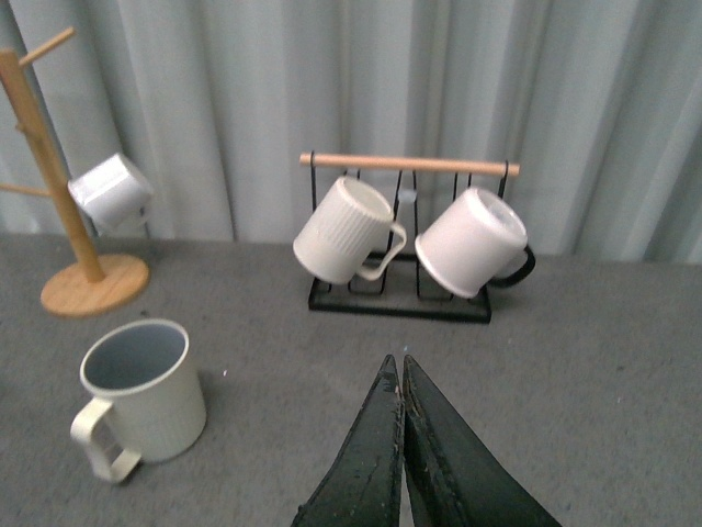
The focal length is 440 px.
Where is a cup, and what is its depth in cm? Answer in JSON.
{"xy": [137, 372], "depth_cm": 38.4}
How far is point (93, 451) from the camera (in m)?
0.322
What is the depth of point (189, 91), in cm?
55.7
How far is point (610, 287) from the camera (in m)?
0.599
